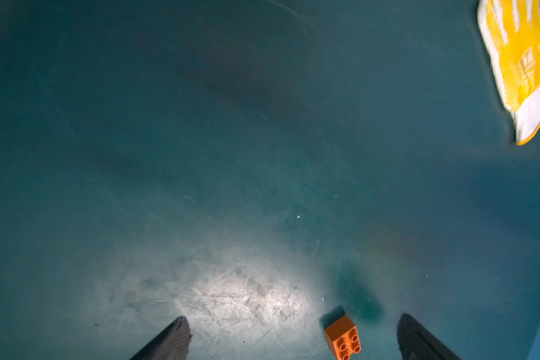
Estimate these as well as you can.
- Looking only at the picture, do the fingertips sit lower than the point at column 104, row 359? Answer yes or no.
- No.
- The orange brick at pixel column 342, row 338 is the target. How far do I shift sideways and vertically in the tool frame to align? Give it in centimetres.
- Right 5.4 centimetres, down 14.7 centimetres.
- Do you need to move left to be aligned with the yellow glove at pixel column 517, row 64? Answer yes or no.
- No.
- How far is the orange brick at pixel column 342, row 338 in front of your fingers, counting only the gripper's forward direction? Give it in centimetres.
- 7.6 centimetres.
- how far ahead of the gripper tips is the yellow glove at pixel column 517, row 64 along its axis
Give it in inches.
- 9.7 inches.
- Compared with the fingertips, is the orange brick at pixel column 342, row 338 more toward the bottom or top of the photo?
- Bottom.
